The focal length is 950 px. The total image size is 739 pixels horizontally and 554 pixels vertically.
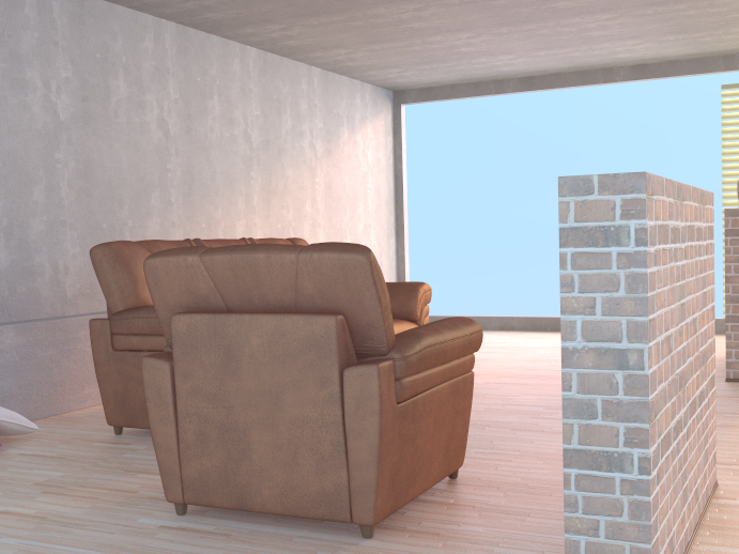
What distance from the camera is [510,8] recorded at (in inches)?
255

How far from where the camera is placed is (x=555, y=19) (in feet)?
22.5

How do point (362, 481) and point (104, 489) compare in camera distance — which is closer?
point (362, 481)

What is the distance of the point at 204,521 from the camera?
3146 mm

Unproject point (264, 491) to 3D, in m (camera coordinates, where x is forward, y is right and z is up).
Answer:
(3.02, -0.34, -0.69)

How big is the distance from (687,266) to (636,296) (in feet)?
2.22

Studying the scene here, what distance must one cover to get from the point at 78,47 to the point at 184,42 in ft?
3.58

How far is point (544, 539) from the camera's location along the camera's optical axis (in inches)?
113

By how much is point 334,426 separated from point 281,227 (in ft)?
16.5

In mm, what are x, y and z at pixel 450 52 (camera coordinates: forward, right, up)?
(7944, 675, 1865)

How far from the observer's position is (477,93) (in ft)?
31.1

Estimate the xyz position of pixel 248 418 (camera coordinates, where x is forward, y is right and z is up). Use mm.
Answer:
(3012, -386, -452)

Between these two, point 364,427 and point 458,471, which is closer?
point 364,427

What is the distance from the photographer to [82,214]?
18.7 ft

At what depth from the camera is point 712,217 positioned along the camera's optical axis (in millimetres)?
3396

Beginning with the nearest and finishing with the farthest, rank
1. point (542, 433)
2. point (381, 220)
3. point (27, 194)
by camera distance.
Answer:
point (542, 433) → point (27, 194) → point (381, 220)

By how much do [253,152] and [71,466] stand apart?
3.91m

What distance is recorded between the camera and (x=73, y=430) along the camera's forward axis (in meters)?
4.79

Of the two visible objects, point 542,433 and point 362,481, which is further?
point 542,433

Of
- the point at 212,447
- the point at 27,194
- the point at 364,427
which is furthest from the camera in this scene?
the point at 27,194

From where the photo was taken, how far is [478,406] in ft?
17.0

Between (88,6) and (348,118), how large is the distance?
3511mm

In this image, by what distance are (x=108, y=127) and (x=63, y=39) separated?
608 mm
